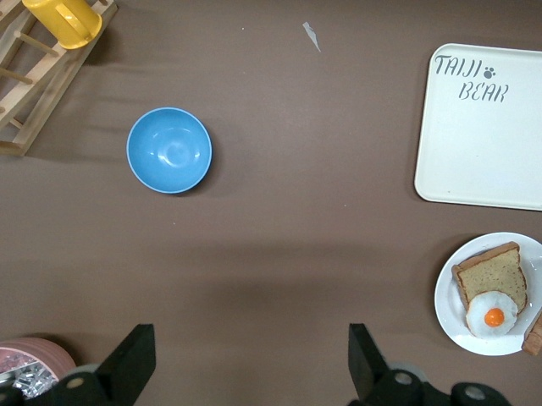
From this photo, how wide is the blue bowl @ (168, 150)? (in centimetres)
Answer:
13.7 centimetres
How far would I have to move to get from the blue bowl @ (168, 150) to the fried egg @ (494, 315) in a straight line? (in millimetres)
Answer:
625 millimetres
